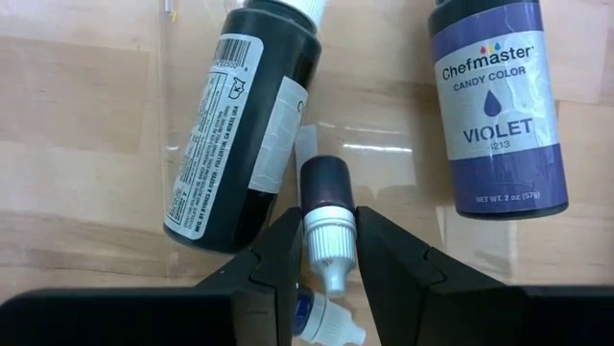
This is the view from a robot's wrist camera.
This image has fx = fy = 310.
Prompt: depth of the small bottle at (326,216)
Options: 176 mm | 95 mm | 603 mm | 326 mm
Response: 95 mm

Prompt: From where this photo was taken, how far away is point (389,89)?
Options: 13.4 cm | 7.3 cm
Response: 13.4 cm

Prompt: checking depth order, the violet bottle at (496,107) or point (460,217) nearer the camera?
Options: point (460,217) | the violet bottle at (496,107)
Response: the violet bottle at (496,107)

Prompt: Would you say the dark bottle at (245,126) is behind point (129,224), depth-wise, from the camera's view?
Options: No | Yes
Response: No

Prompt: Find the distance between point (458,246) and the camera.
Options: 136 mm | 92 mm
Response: 136 mm

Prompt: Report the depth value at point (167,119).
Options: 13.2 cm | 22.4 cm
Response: 13.2 cm

